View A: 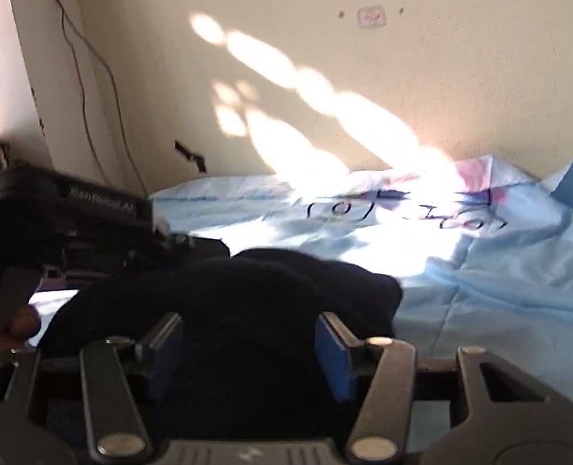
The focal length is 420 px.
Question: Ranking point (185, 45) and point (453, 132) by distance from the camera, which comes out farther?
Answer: point (185, 45)

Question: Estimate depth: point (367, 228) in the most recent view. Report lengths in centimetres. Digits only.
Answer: 41.7

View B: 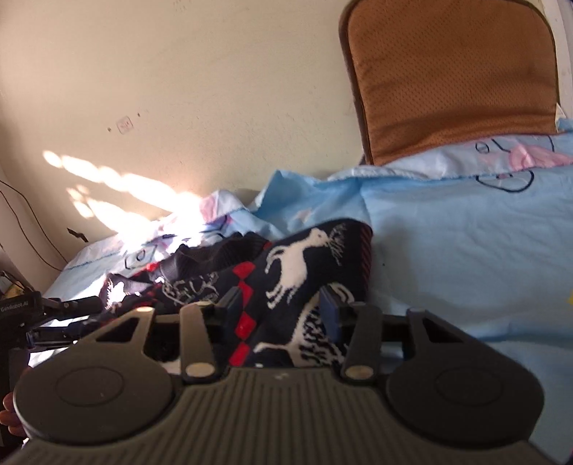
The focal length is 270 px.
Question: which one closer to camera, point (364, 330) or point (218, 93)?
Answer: point (364, 330)

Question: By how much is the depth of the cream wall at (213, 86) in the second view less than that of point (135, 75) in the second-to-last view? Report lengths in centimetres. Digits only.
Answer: 39.5

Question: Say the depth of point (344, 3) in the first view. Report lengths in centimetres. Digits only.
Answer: 47.7

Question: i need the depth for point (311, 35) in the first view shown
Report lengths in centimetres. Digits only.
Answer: 52.3

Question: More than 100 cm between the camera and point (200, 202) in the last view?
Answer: No

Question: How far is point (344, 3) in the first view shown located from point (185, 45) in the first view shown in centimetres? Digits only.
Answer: 28.5

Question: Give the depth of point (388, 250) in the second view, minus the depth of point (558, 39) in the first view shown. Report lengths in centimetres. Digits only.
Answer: -12.5

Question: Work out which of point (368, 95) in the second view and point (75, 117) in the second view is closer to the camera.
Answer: point (368, 95) in the second view

